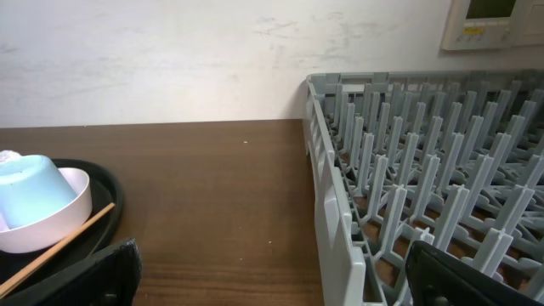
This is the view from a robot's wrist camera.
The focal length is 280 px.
To be level with the chopstick near column 71, row 237, the gripper must still advance 174mm.
The lateral offset of the cup near column 30, row 189 from the gripper fingertips is 265mm to the left.
The cup near column 30, row 189 lies ahead of the gripper tips, along the gripper axis, by 183mm.
In this image, the chopstick near column 71, row 237 sits on the gripper's left.
